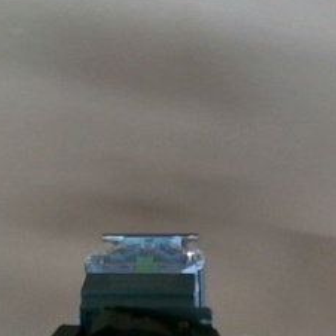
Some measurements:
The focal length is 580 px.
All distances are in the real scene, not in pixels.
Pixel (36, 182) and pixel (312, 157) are 16.1 cm apart.
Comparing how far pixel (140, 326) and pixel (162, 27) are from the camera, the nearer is pixel (140, 326).
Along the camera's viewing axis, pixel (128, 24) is 30.8 cm out.
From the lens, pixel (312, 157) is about 33.2 cm away.
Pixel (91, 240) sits 34.6 cm from the camera.
